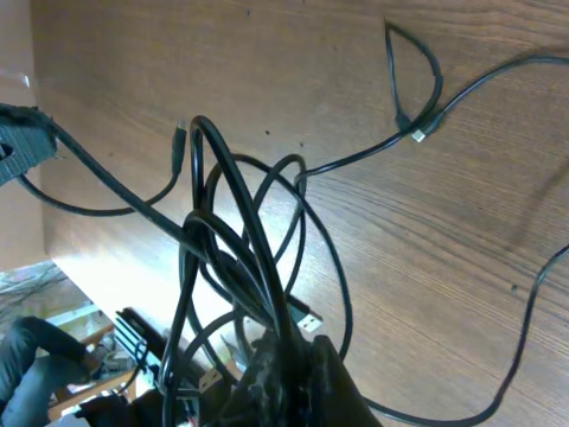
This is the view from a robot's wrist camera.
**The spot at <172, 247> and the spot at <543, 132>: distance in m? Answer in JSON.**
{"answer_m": 0.47}

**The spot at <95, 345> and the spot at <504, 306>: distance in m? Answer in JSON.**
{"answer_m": 2.18}

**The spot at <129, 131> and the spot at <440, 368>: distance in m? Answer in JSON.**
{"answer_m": 0.51}

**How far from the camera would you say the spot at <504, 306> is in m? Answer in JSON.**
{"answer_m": 0.28}

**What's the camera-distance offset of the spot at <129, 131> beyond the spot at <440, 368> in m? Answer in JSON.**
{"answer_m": 0.26}

